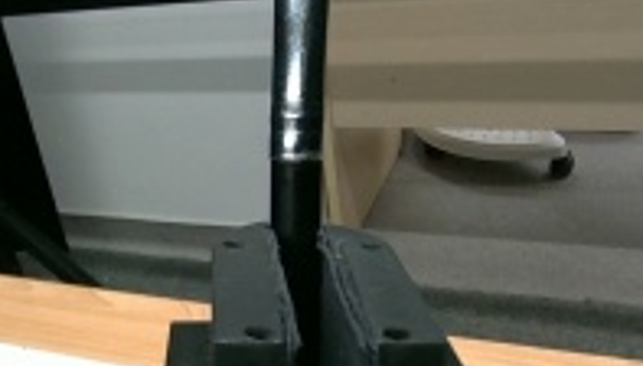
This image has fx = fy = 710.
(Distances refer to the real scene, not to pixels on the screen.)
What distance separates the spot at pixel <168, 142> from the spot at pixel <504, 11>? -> 2.5 ft
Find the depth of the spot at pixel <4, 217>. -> 4.9 ft
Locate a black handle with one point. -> <295, 223>
